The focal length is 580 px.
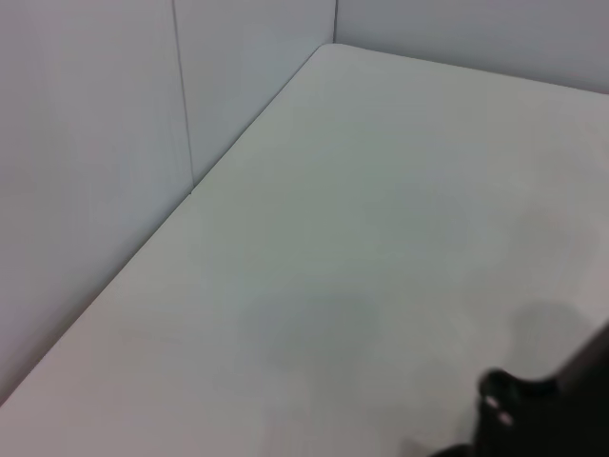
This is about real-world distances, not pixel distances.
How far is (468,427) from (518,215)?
0.792ft

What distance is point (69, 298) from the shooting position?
0.449m

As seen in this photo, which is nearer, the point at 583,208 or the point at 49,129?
the point at 49,129

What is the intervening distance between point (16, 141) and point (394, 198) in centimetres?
34.7

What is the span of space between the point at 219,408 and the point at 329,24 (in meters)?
0.599

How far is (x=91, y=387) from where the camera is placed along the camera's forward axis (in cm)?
40.5

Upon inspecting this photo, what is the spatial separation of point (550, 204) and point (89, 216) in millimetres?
427

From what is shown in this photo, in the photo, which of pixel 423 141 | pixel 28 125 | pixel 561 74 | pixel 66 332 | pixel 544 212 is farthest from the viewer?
pixel 561 74

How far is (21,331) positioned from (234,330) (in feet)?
0.489

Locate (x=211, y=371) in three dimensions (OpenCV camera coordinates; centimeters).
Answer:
(-6.2, 10.1, 41.9)

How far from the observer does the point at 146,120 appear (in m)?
0.468

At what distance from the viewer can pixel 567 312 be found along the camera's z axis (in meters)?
0.471

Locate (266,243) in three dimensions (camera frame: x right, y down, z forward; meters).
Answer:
(-0.028, 0.011, 0.520)

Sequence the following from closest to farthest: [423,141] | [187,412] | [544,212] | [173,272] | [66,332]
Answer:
[187,412] < [66,332] < [173,272] < [544,212] < [423,141]

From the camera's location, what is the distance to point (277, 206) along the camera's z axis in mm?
559

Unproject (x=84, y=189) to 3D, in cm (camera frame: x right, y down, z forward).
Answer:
(-15.5, -3.0, 42.3)

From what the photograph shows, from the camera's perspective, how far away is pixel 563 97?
73.4cm

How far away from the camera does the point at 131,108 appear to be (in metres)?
0.445

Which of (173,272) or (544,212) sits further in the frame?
(544,212)

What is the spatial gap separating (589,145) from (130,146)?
499mm

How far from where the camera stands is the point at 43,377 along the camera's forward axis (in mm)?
407

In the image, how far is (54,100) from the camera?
368 millimetres

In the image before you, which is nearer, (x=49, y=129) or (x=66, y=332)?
(x=49, y=129)
